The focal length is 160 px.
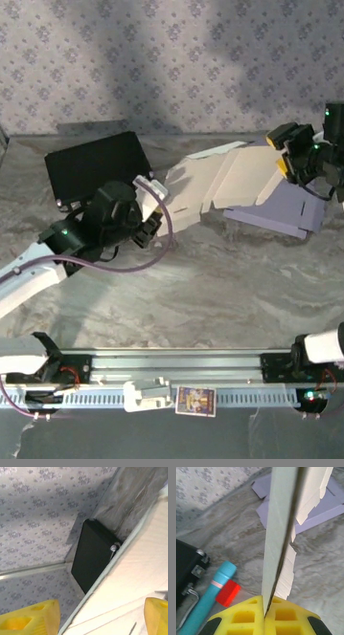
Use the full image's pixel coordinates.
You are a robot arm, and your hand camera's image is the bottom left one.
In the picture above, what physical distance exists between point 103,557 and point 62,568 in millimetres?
531

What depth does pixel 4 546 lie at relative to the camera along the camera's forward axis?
28.22 inches

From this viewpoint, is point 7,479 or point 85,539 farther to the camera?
point 85,539

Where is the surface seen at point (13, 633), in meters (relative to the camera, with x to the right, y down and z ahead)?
(-0.026, 0.030, 0.064)

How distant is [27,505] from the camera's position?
57.1 cm

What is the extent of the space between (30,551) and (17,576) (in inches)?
7.85

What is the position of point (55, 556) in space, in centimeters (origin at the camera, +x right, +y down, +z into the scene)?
(-16.3, 3.5, 97.9)

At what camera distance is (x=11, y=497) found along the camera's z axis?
51.8 cm

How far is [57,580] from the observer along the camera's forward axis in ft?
3.299

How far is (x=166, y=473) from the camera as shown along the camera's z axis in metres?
0.397

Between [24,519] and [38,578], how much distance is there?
1.448 ft

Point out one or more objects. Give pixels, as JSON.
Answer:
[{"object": "white board", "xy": [166, 553]}]

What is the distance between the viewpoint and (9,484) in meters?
0.481

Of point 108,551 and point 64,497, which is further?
point 64,497

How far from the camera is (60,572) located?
1.042 m

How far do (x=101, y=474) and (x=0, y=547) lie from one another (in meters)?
0.505

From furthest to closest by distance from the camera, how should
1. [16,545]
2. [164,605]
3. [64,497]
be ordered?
[16,545] > [64,497] > [164,605]

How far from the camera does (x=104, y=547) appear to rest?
55.9cm
